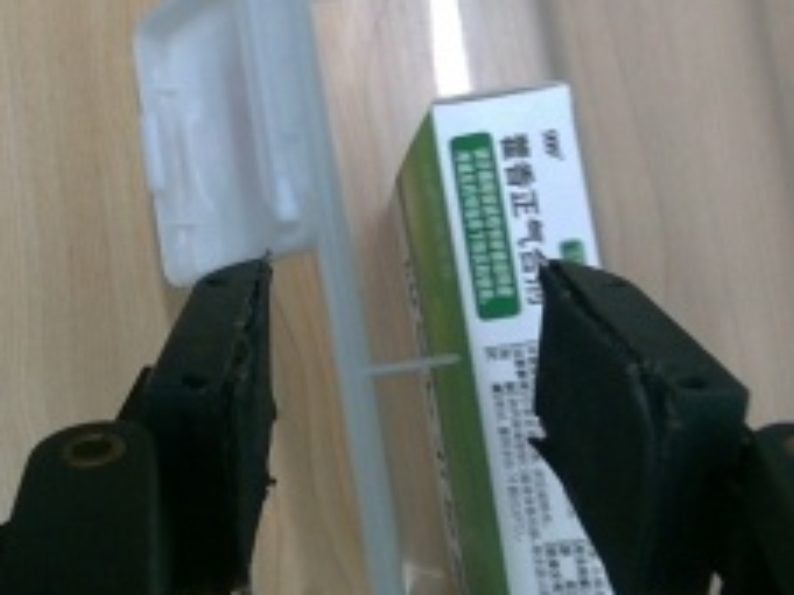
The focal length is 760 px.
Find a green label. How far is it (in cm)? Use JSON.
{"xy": [473, 159], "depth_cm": 14.9}
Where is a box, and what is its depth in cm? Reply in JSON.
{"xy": [494, 201], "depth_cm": 14.7}
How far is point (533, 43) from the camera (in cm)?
24.9
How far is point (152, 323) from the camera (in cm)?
23.7
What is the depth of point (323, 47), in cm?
24.8
